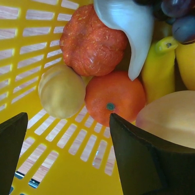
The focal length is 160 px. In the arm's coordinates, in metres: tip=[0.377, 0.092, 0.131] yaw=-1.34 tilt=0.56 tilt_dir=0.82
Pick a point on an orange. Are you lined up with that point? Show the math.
Orange: at (114, 97)
Spot straight below the gripper: (82, 97)
Offset right in the image ~ 0.037 m
Offset up in the image ~ 0.003 m
Image right, in the arm's axes = (cos(yaw), sin(yaw)) = (cos(-1.34), sin(-1.34)) = (0.229, -0.973)
Image up, in the arm's axes = (-sin(yaw), cos(yaw)) = (0.973, 0.229)
Move = offset right * image right + offset up * image up = 0.037 * (0.229, -0.973) + 0.003 * (0.973, 0.229) = (0.011, -0.035) m
Goal = tip + move = (0.377, 0.092) + (0.011, -0.035) = (0.388, 0.057) m
Distance to move = sqrt(0.011**2 + (-0.035)**2) = 0.037 m
Lined up (within 0.02 m)? 0.037 >= 0.02, so no
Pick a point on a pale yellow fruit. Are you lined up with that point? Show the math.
Pale yellow fruit: at (62, 91)
Spot straight below the gripper: (82, 97)
Offset right in the image ~ -0.020 m
Offset up in the image ~ 0.012 m
Image right, in the arm's axes = (cos(yaw), sin(yaw)) = (cos(-1.34), sin(-1.34)) = (0.229, -0.973)
Image up, in the arm's axes = (-sin(yaw), cos(yaw)) = (0.973, 0.229)
Move = offset right * image right + offset up * image up = -0.020 * (0.229, -0.973) + 0.012 * (0.973, 0.229) = (0.007, 0.022) m
Goal = tip + move = (0.377, 0.092) + (0.007, 0.022) = (0.384, 0.114) m
Distance to move = sqrt(0.007**2 + 0.022**2) = 0.023 m
Lined up (within 0.02 m)? 0.023 >= 0.02, so no
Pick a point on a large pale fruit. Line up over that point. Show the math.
Large pale fruit: at (177, 118)
Spot straight below the gripper: (82, 97)
Offset right in the image ~ 0.093 m
Offset up in the image ~ 0.008 m, ignoring height (the point only appears below the landing spot because of the viewpoint)
Image right, in the arm's axes = (cos(yaw), sin(yaw)) = (cos(-1.34), sin(-1.34)) = (0.229, -0.973)
Image up, in the arm's axes = (-sin(yaw), cos(yaw)) = (0.973, 0.229)
Move = offset right * image right + offset up * image up = 0.093 * (0.229, -0.973) + 0.008 * (0.973, 0.229) = (0.029, -0.089) m
Goal = tip + move = (0.377, 0.092) + (0.029, -0.089) = (0.406, 0.003) m
Distance to move = sqrt(0.029**2 + (-0.089)**2) = 0.094 m
Lined up already (within 0.02 m)? 0.094 >= 0.02, so no
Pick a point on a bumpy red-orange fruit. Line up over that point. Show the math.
Bumpy red-orange fruit: at (92, 40)
Spot straight below the gripper: (82, 97)
Offset right in the image ~ 0.009 m
Offset up in the image ~ 0.066 m
Image right, in the arm's axes = (cos(yaw), sin(yaw)) = (cos(-1.34), sin(-1.34)) = (0.229, -0.973)
Image up, in the arm's axes = (-sin(yaw), cos(yaw)) = (0.973, 0.229)
Move = offset right * image right + offset up * image up = 0.009 * (0.229, -0.973) + 0.066 * (0.973, 0.229) = (0.066, 0.006) m
Goal = tip + move = (0.377, 0.092) + (0.066, 0.006) = (0.443, 0.098) m
Distance to move = sqrt(0.066**2 + 0.006**2) = 0.066 m
Lined up already (within 0.02 m)? 0.066 >= 0.02, so no
